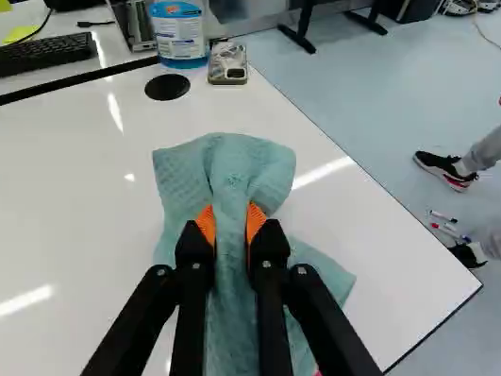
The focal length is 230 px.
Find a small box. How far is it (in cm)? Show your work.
Pixel: (229, 62)
Endpoints: (208, 62), (247, 62)
Span in the image = 247 − 208 = 39 px
True span ≈ 8.2 cm
Distance = focal length × true span / span in the image = 230 × 8.2 / 39 = 48.4 cm
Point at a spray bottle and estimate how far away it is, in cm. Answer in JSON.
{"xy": [179, 25], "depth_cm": 41.6}
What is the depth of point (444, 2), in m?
2.58
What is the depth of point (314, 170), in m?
0.33
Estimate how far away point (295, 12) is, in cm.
227.1
